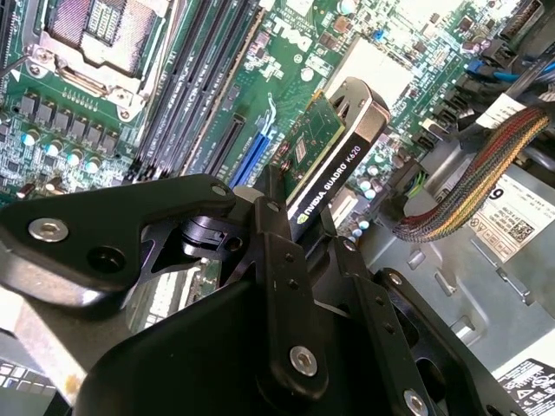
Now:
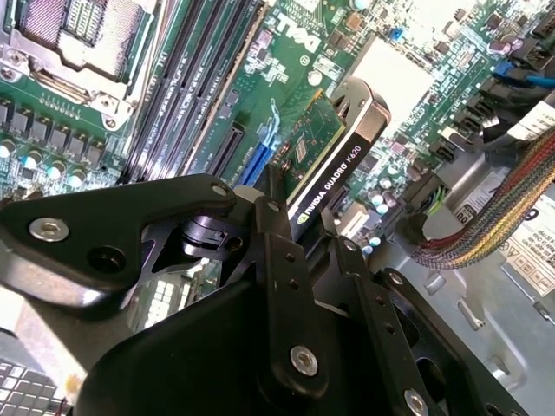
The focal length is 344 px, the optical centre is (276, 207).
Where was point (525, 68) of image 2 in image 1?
[495, 66]
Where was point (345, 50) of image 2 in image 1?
[334, 49]
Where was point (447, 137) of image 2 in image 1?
[427, 128]
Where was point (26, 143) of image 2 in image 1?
[49, 133]
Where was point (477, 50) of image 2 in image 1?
[451, 50]
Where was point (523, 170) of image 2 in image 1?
[486, 153]
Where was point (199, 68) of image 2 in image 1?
[204, 65]
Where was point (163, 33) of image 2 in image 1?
[173, 34]
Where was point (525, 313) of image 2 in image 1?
[489, 277]
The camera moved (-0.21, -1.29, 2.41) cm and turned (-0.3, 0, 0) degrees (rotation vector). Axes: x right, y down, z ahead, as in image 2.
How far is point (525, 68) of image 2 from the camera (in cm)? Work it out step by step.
In image 1: (495, 66)
Lens distortion: small
Corrected for the turn = (495, 66) rotated by (0.3, 0, 0) degrees = (495, 64)
Shift in x = 495 - 525 = -30 px
Pixels from centre = 495 - 276 = 219 px
Depth = (focal length · move right - pixels from centre · move ahead) / shift = (344 · (-0.21) - 219 · 2.41) / (-30) = (-72.24 - 527.79) / (-30) = -600.03 / (-30) = 20.0 cm
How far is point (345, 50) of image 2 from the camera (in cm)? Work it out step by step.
In image 1: (334, 49)
Lens distortion: small
Corrected for the turn = (334, 49) rotated by (0.3, 0, 0) degrees = (334, 47)
Shift in x = 334 - 345 = -11 px
Pixels from centre = 334 - 276 = 58 px
Depth = (focal length · move right - pixels from centre · move ahead) / shift = (344 · (-0.21) - 58 · 2.41) / (-11) = (-72.24 - 139.78) / (-11) = -212.02 / (-11) = 19.3 cm
